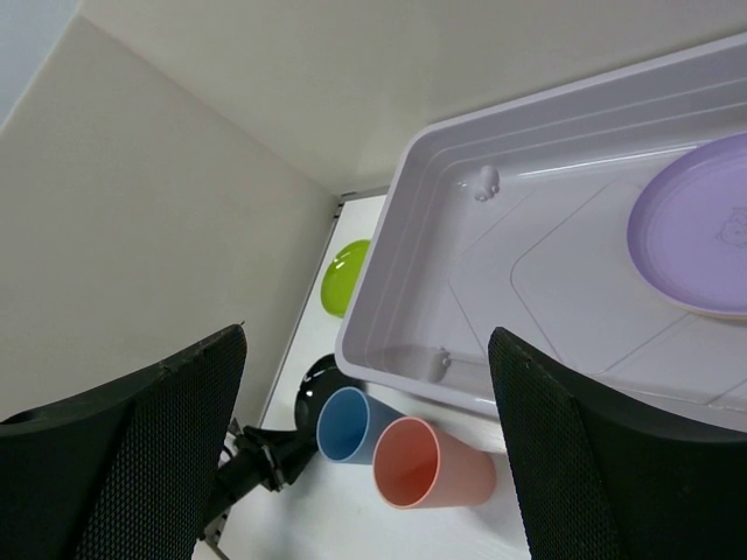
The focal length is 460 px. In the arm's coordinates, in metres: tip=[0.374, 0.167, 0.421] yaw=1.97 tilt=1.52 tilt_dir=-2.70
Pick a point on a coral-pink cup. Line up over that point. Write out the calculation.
Coral-pink cup: pixel (424, 467)
Going straight down, the gripper lands at: (686, 503)
Gap right in the image ≈ -0.233 m
Gap up in the image ≈ 0.056 m
Image right, in the arm's axes = (cos(yaw), sin(yaw)) = (cos(1.97), sin(1.97)) = (-0.389, 0.921)
Image up, in the arm's axes = (-sin(yaw), cos(yaw)) = (-0.921, -0.389)
Move = gap right × image right + gap up × image up = -0.233 × (-0.389, 0.921) + 0.056 × (-0.921, -0.389) = (0.039, -0.236) m
Goal = tip + move = (0.374, 0.167) + (0.039, -0.236) = (0.413, -0.069) m
Distance to move = √(0.039² + (-0.236)²) = 0.239 m
Already lined up (within 0.02 m)? 0.239 ≥ 0.02, so no
